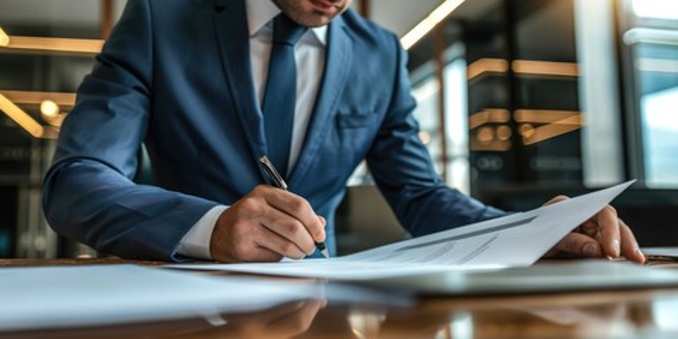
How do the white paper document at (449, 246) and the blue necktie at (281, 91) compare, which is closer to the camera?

white paper document

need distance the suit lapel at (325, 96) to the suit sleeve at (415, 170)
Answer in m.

0.20

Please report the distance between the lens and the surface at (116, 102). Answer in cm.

113

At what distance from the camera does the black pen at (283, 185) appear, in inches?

37

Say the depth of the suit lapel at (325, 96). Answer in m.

1.25

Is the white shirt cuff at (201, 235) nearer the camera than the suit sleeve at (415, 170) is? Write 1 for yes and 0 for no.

1

